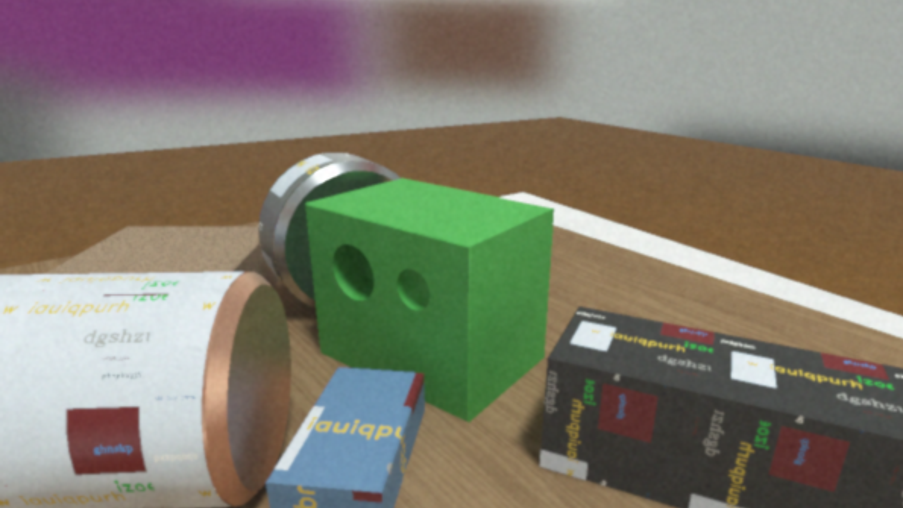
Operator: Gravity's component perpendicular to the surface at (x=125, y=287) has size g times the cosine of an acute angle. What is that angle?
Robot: About 3 degrees.
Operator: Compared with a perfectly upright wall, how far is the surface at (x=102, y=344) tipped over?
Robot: About 53 degrees.
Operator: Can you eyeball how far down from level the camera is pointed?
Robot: About 21 degrees.
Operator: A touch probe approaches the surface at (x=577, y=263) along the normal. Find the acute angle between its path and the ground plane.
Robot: About 90 degrees.
